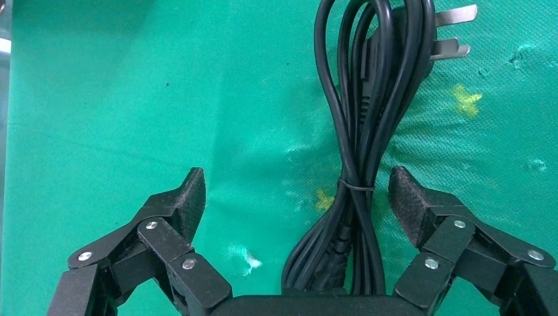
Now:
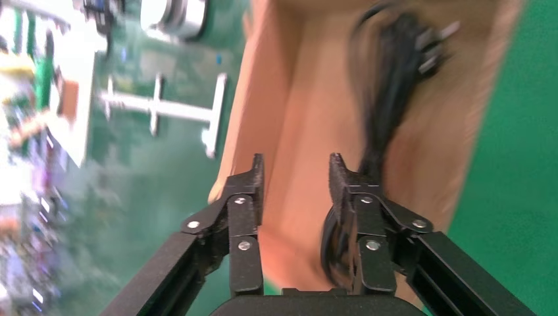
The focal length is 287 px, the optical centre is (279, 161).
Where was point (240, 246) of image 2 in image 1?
on the gripper
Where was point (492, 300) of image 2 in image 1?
on the gripper
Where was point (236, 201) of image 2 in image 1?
on the gripper
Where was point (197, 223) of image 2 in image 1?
on the gripper
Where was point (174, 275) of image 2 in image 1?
on the gripper
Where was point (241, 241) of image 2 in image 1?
on the gripper
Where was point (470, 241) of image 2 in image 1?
out of view
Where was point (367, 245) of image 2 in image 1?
on the gripper
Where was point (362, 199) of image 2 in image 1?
on the gripper
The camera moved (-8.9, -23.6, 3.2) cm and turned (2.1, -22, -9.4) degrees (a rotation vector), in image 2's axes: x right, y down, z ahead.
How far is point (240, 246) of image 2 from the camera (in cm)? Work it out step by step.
Same point in image 1: it moves with the camera, so can't triangulate
Depth by eye ≈ 9.5 cm
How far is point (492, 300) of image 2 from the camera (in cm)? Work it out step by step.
Same point in image 1: it moves with the camera, so can't triangulate
Depth by eye ≈ 7.5 cm
